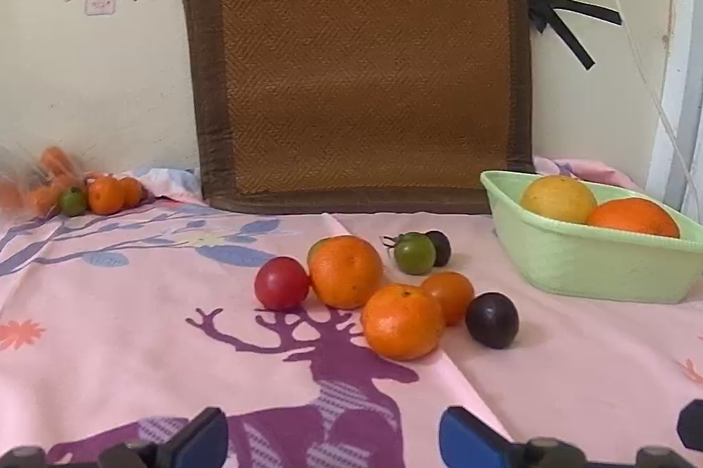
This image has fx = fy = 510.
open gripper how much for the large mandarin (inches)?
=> approximately 1.6 inches
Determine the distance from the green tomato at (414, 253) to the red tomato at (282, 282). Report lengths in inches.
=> approximately 4.0 inches
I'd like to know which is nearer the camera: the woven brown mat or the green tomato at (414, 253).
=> the green tomato
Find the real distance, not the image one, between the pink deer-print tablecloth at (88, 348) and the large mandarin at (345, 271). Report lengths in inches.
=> approximately 5.6 inches
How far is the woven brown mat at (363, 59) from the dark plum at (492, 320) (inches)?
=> approximately 14.7 inches
